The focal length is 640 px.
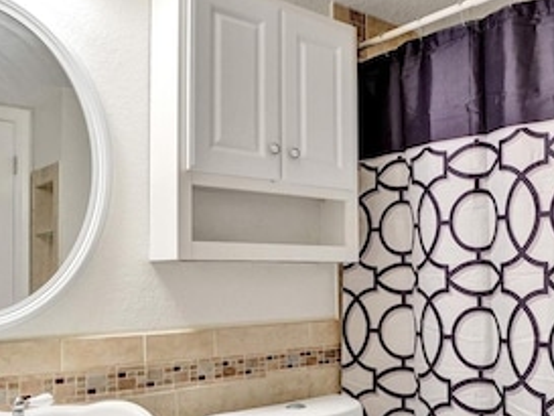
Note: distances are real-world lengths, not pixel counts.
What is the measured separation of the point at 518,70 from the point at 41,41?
1.16 metres

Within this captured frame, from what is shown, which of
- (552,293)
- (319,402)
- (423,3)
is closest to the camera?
(552,293)

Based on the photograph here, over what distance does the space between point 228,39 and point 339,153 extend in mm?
452

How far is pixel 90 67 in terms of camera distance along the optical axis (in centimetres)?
165

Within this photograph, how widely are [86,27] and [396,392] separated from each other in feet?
4.24

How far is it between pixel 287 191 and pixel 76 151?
56 centimetres

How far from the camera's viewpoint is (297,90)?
185 centimetres

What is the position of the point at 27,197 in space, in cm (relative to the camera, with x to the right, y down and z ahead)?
(-56, -2, 152)

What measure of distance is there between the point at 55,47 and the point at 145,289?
604 mm

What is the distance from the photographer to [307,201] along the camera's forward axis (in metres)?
2.03

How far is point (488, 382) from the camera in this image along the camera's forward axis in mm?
1603

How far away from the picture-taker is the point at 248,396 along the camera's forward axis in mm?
1774

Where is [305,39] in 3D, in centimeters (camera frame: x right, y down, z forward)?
(9, -47, 188)

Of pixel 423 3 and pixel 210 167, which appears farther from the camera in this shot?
pixel 423 3

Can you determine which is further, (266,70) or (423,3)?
(423,3)

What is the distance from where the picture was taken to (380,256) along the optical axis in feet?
6.35

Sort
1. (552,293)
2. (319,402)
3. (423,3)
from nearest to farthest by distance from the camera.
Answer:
(552,293) → (319,402) → (423,3)

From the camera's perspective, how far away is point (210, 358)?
1.72m

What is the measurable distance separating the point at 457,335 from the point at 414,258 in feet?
0.88

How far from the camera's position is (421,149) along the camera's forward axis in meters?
1.86

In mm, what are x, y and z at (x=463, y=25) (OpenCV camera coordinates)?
(521, -498, 1788)

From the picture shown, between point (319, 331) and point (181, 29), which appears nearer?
point (181, 29)

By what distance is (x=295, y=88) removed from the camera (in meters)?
1.84
